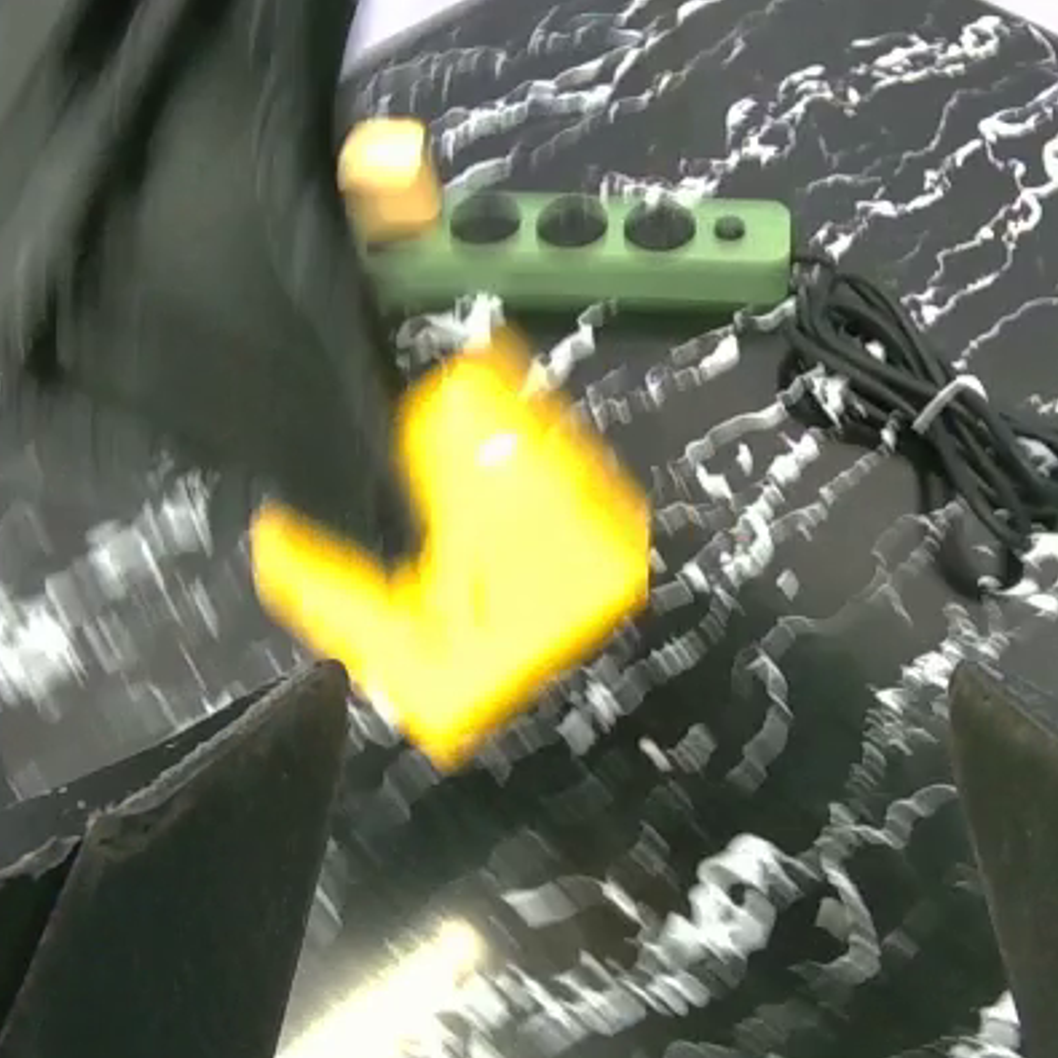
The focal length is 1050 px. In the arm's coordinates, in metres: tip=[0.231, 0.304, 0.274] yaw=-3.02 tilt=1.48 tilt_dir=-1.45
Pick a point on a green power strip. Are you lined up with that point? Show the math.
Green power strip: at (529, 247)
Spot straight below the gripper: (702, 1034)
Gap right in the picture ~ -0.074 m
Gap up in the picture ~ 0.358 m
Picture right, in the arm's axes = (cos(yaw), sin(yaw)) = (cos(-3.02), sin(-3.02)) = (-0.993, -0.121)
Picture up, in the arm's axes = (-sin(yaw), cos(yaw)) = (0.121, -0.993)
Move = gap right * picture right + gap up * picture up = -0.074 * (-0.993, -0.121) + 0.358 * (0.121, -0.993) = (0.117, -0.347) m
New position = tip + move = (0.231, 0.304) + (0.117, -0.347) = (0.348, -0.043) m
Length of the move = sqrt(0.117**2 + (-0.347)**2) = 0.366 m
Lined up (within 0.02 m)? 0.366 >= 0.02, so no
